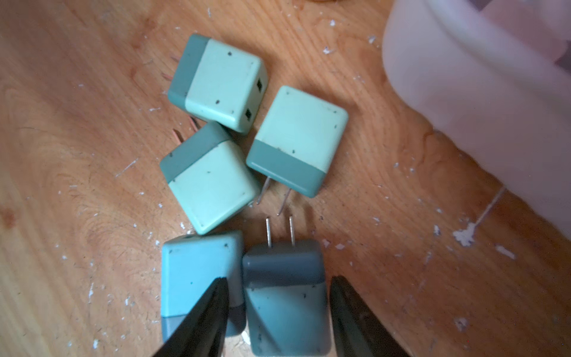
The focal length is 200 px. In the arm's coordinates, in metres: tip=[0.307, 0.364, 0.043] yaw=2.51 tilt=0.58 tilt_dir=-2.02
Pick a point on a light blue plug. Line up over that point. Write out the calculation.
Light blue plug: pixel (284, 308)
Going straight down, the gripper lands at: (280, 288)
Gap right in the image ≈ 0.003 m
Gap up in the image ≈ -0.007 m
Image right, in the arm's axes = (cos(yaw), sin(yaw)) = (cos(2.51), sin(2.51)) = (-0.807, 0.590)
Image up, in the arm's axes = (-sin(yaw), cos(yaw)) = (-0.590, -0.807)
Move = gap right * image right + gap up * image up = 0.003 * (-0.807, 0.590) + (-0.007) * (-0.590, -0.807) = (0.002, 0.007) m
Goal = tip + move = (0.307, 0.364) + (0.002, 0.007) = (0.309, 0.371) m
Length of the move = sqrt(0.002^2 + 0.007^2) = 0.007 m
Lined up before the move (within 0.02 m)? 0.007 < 0.02, so yes
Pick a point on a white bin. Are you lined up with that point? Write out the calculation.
White bin: pixel (463, 92)
Going straight down, the gripper lands at: (280, 288)
Gap right in the image ≈ 0.072 m
Gap up in the image ≈ 0.076 m
Image right, in the arm's axes = (cos(yaw), sin(yaw)) = (cos(2.51), sin(2.51)) = (-0.807, 0.590)
Image up, in the arm's axes = (-sin(yaw), cos(yaw)) = (-0.590, -0.807)
Move = gap right * image right + gap up * image up = 0.072 * (-0.807, 0.590) + 0.076 * (-0.590, -0.807) = (-0.103, -0.019) m
Goal = tip + move = (0.307, 0.364) + (-0.103, -0.019) = (0.204, 0.345) m
Length of the move = sqrt((-0.103)^2 + (-0.019)^2) = 0.105 m
Lined up (within 0.02 m)? 0.105 >= 0.02, so no
